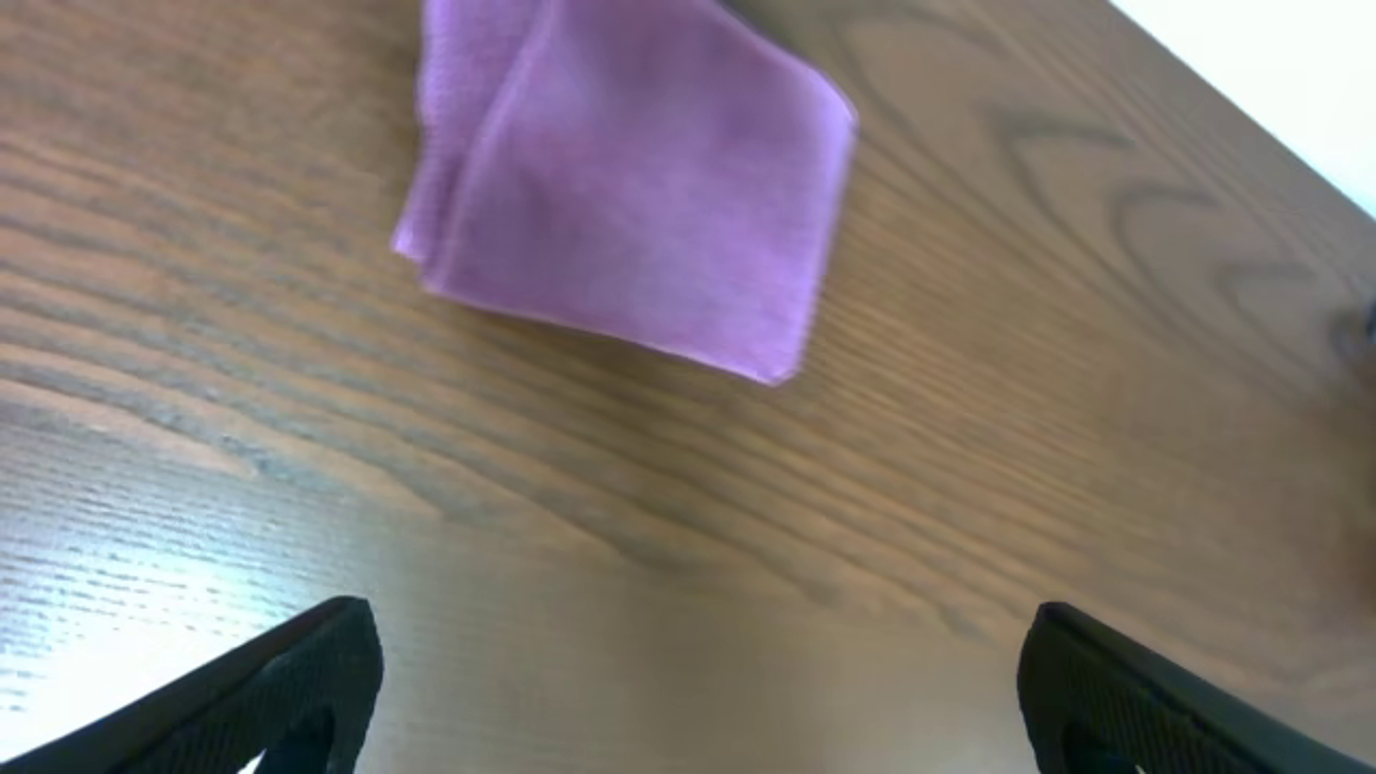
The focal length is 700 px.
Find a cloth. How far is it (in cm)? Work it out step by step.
Pixel: (628, 185)
Endpoints: (421, 113), (834, 215)
Size in pixels = sqrt((834 - 421)^2 + (215 - 113)^2) = 425 px
Actual size: about 15.3 cm
Depth = focal length * actual size / size in pixels = 700 * 15.3 / 425 = 25.2 cm
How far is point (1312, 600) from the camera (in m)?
0.487
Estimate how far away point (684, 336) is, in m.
0.255
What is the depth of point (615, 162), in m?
0.235
